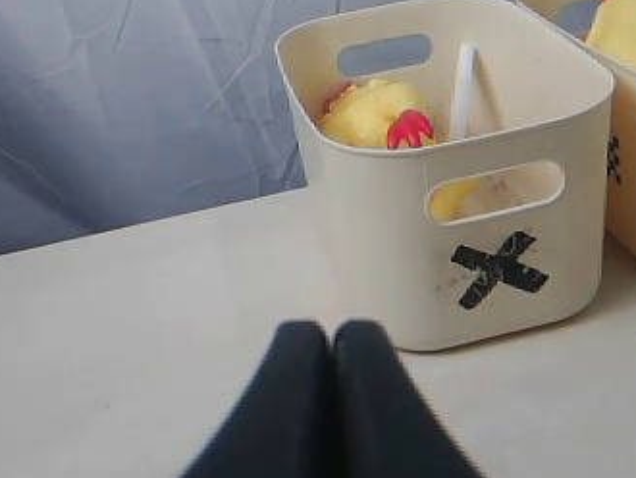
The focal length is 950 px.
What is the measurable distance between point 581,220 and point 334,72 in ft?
0.818

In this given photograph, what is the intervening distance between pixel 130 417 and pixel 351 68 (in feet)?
1.090

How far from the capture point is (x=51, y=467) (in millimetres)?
545

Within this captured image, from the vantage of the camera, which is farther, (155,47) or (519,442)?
(155,47)

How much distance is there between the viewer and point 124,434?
0.558 m

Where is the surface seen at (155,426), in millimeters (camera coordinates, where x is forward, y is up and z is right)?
(559, -106, -93)

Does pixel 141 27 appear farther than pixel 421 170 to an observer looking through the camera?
Yes

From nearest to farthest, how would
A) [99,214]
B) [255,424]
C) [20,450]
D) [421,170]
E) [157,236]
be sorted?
1. [255,424]
2. [421,170]
3. [20,450]
4. [157,236]
5. [99,214]

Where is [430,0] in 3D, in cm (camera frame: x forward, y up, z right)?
(71.2, 18.2, 8.7)

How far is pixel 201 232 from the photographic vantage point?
0.745 metres

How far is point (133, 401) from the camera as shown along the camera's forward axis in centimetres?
58.2

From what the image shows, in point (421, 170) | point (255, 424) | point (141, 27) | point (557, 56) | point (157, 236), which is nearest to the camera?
point (255, 424)

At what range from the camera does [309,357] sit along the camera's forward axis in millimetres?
106

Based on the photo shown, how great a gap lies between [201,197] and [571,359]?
1.646 ft

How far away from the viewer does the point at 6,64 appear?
0.880m

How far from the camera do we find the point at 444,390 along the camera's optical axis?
55.3 centimetres

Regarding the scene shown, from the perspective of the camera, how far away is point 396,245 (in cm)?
53.2

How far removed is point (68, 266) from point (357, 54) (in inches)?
10.97

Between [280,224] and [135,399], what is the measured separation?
0.204 m

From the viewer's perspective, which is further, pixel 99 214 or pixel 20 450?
pixel 99 214

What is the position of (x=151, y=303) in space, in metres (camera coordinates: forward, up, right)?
(0.667, -0.044, -0.115)

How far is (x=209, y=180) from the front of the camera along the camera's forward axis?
3.145 feet

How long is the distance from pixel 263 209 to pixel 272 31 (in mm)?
199
